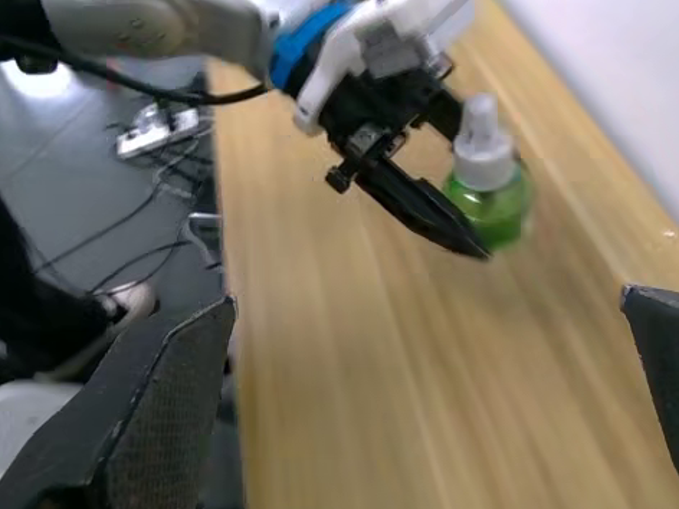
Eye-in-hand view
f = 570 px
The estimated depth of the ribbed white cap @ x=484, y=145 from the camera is 278 mm.
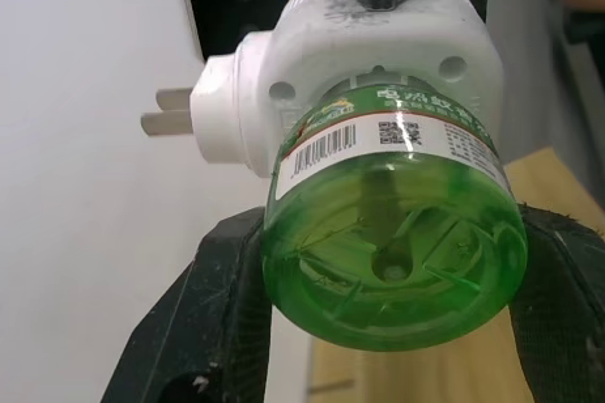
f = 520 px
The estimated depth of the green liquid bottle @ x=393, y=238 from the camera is 76 mm.
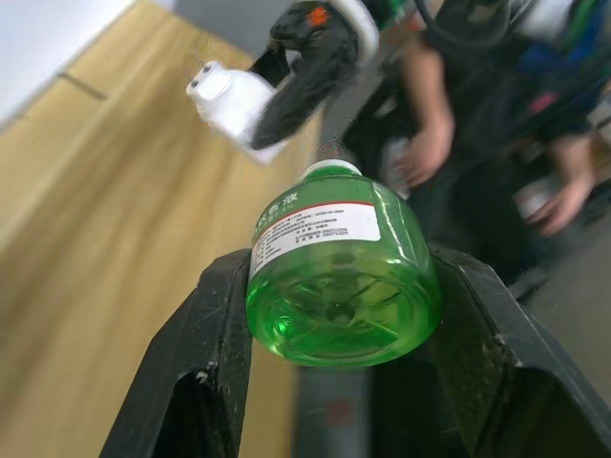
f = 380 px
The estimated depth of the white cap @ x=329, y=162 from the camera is 112 mm.
